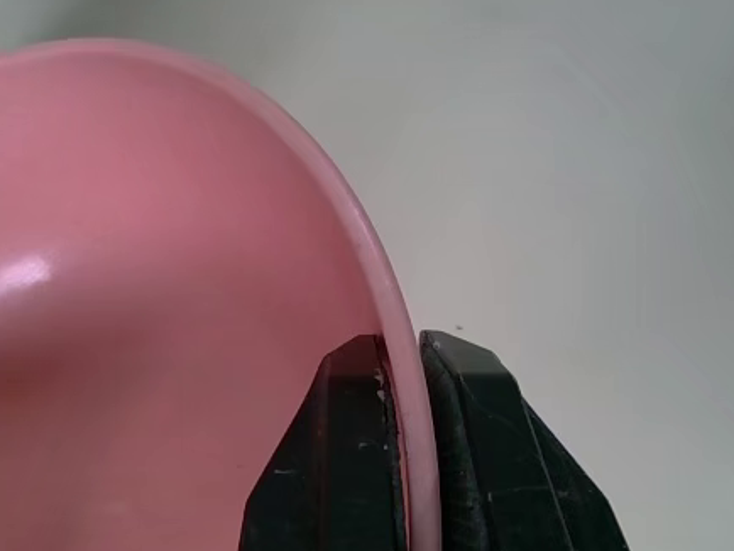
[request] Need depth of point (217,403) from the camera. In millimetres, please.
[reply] Close to 124 millimetres.
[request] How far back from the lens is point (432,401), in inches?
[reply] Somewhere near 3.1 inches.
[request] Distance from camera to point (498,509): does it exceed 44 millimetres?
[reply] yes
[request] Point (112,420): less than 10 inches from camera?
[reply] yes
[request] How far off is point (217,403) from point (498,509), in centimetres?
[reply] Around 7.4 centimetres, point to point.
